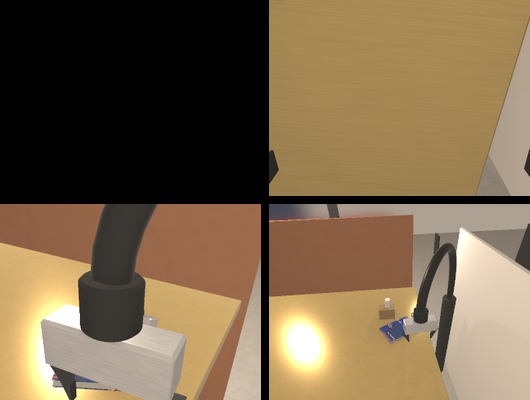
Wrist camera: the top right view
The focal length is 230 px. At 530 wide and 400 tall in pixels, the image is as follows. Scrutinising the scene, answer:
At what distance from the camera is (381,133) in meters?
0.165

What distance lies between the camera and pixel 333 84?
0.491ft

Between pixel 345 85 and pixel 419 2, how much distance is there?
0.067m

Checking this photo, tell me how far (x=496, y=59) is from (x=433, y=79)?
0.130 feet

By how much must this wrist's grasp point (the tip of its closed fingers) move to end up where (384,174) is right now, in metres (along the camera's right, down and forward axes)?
(-0.012, 0.033, 0.082)

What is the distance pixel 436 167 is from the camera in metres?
0.179

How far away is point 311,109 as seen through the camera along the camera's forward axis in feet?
0.515

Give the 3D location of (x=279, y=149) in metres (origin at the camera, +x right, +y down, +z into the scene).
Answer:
(-0.087, 0.038, 0.171)

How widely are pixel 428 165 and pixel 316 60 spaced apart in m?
0.109

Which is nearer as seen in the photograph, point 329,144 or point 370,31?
point 370,31

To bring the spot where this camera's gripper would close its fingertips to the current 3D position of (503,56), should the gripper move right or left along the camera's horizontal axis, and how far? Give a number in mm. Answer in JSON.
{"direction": "right", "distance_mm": 62}

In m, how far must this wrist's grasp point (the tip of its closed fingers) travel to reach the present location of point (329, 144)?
0.087

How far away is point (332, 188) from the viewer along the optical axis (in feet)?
0.614

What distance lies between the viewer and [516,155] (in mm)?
657

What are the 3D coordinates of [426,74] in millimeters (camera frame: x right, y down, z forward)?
(17, -14, 147)

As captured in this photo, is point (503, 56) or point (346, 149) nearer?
point (503, 56)

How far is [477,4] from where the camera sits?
0.426 ft

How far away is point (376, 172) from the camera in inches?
7.11

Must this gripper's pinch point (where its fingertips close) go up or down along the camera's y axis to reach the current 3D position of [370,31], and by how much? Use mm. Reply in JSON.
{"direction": "up", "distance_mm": 65}

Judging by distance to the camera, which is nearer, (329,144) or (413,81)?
(413,81)

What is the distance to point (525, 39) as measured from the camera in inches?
25.96

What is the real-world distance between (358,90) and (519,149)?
62.8 cm

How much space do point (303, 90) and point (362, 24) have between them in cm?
5.7

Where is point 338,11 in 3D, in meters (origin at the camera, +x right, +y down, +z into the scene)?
(-0.034, -0.048, 0.131)

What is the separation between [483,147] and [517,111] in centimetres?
56.9
